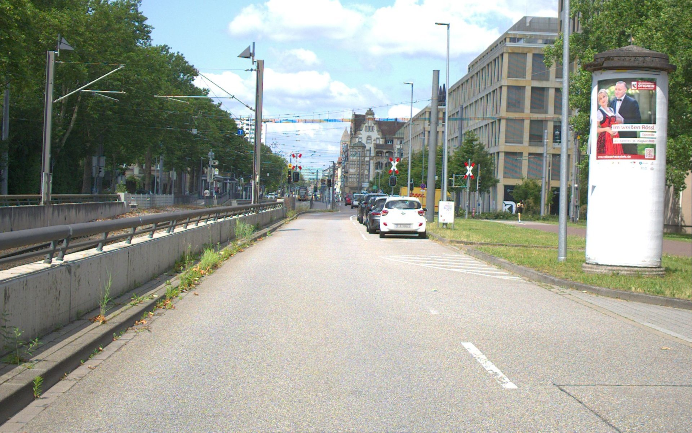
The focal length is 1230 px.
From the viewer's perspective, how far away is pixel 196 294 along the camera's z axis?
18742 millimetres

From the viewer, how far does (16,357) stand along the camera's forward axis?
982cm

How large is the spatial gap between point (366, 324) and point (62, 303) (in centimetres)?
450

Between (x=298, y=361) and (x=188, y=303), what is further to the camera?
(x=188, y=303)

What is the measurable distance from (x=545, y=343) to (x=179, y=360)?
426 cm

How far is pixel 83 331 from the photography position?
12.7 m

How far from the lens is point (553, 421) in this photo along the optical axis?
28.7 ft

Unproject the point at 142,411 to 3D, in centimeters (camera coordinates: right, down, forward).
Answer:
(-145, 143, 892)

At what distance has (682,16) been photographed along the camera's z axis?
5044 cm

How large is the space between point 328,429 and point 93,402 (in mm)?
2129

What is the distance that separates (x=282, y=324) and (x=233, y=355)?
10.0 feet

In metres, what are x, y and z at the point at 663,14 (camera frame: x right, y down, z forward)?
(15.65, -9.61, 60.42)

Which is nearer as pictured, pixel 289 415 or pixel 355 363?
pixel 289 415

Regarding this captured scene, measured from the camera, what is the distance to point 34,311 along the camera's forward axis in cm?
1083

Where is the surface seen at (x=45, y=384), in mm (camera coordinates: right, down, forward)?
(-2246, 1289, 9306)

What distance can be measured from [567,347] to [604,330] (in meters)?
2.05

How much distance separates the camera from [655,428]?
8.68 m

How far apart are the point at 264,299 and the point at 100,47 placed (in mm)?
64182

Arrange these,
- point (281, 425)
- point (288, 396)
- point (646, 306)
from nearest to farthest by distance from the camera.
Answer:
1. point (281, 425)
2. point (288, 396)
3. point (646, 306)

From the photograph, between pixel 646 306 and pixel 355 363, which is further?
pixel 646 306

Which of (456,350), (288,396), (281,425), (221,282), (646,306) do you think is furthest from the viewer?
(221,282)

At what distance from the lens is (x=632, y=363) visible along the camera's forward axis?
39.3ft

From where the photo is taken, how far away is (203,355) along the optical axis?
12.1 m
